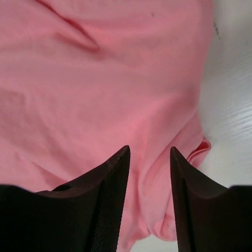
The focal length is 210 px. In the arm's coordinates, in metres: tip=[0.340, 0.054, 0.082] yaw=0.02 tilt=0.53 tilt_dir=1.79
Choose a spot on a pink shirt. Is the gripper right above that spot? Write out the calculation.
Pink shirt: at (90, 78)
Where the gripper would land: (159, 122)
Error right in the picture ≈ -0.069 m
Error up in the picture ≈ 0.041 m
Picture right, in the arm's axes = (cos(yaw), sin(yaw)) = (cos(0.02), sin(0.02)) = (1.000, 0.020)
Picture up, in the arm's axes = (-sin(yaw), cos(yaw)) = (-0.020, 1.000)
Move = error right * picture right + error up * picture up = -0.069 * (1.000, 0.020) + 0.041 * (-0.020, 1.000) = (-0.070, 0.040) m
Target = tip + move = (0.340, 0.054) + (-0.070, 0.040) = (0.270, 0.094) m
Distance to move = sqrt((-0.070)^2 + 0.040^2) = 0.081 m
Lined up (within 0.02 m)? 0.081 >= 0.02, so no
